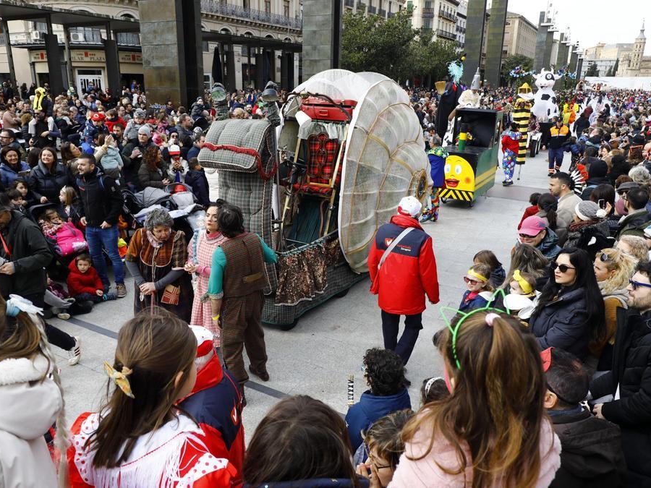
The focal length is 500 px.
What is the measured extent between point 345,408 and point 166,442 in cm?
277

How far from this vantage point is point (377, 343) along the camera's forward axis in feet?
17.4

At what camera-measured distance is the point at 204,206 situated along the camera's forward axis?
23.9ft

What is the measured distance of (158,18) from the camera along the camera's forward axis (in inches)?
547

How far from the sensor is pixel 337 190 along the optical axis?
20.4ft

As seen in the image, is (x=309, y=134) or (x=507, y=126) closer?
(x=309, y=134)

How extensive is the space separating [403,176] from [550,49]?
6538cm

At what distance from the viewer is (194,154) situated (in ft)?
30.4

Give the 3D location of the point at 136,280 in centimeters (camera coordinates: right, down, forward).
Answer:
(-162, 31, 418)

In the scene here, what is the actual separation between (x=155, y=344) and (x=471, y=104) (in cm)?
1248

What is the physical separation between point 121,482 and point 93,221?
4.77 metres

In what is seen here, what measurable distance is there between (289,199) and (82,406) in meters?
3.42

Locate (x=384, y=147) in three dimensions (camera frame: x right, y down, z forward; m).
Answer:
(0.69, -1.14, 5.93)

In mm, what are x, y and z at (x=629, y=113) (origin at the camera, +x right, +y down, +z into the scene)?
(11888, -5105, 20255)

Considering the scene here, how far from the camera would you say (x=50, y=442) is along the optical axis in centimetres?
249

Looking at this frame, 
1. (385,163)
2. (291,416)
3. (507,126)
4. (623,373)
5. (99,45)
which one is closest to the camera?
(291,416)

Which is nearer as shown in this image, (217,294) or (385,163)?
(217,294)

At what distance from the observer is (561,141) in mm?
13747

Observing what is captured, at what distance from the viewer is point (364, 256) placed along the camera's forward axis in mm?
6289

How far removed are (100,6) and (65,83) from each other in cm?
600

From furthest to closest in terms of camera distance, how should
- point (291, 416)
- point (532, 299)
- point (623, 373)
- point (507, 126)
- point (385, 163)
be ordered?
point (507, 126) → point (385, 163) → point (532, 299) → point (623, 373) → point (291, 416)

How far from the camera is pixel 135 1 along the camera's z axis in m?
34.8

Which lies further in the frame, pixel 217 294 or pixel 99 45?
pixel 99 45
